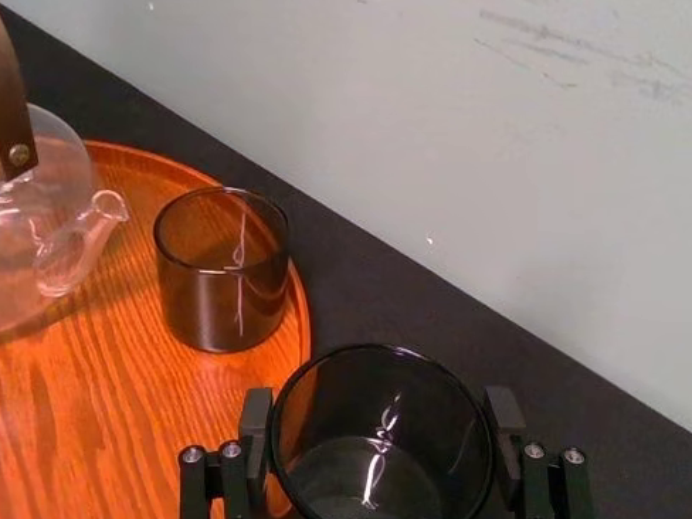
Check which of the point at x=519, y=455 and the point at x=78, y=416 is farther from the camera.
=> the point at x=78, y=416
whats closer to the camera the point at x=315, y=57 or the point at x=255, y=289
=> the point at x=255, y=289
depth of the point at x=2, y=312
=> around 26.3 cm
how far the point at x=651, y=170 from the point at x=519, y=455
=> around 17.2 cm
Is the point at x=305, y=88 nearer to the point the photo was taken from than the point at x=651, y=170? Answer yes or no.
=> no
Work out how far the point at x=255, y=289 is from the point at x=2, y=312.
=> around 11.8 cm
